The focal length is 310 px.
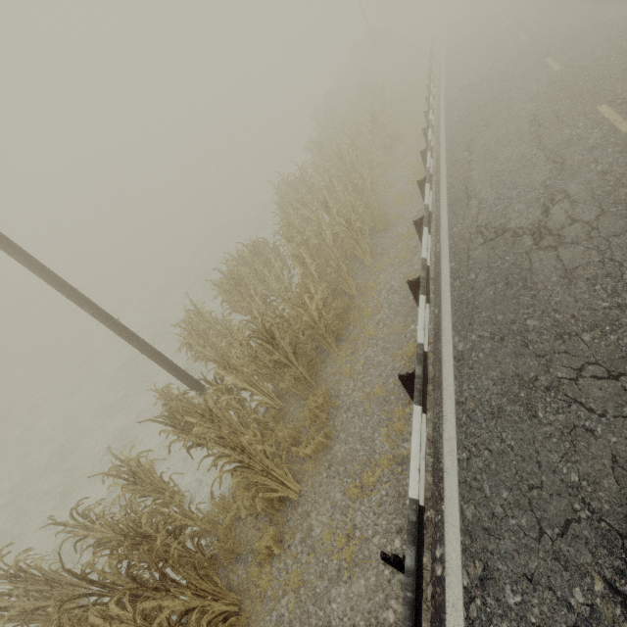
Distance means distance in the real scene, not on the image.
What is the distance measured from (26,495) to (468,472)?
1357 cm

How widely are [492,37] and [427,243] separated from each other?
19.7 m

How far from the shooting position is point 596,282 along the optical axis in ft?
14.9

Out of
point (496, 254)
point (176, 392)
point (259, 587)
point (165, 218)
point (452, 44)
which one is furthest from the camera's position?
point (165, 218)

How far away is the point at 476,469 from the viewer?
377 cm

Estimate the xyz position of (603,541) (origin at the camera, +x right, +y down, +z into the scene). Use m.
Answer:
(2.63, 2.06, 2.84)

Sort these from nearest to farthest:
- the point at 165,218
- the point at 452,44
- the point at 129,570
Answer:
the point at 129,570, the point at 452,44, the point at 165,218

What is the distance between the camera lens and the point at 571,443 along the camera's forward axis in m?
3.44

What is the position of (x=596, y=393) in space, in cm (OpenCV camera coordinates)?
(327, 92, 363)

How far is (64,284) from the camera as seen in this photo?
6.59 m

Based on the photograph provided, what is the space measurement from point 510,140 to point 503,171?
5.44ft

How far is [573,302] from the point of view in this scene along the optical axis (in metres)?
4.52

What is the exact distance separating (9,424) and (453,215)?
23032mm

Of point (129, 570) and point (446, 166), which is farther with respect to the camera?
point (446, 166)

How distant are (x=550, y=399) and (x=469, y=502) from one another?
5.22 ft

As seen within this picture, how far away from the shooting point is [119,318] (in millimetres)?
19547

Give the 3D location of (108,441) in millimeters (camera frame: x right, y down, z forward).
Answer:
(-6455, 4021, 9859)

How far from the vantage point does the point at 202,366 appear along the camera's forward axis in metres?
9.91

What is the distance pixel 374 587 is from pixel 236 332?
5.36 meters

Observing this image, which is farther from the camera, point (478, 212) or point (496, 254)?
point (478, 212)

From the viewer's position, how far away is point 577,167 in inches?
254
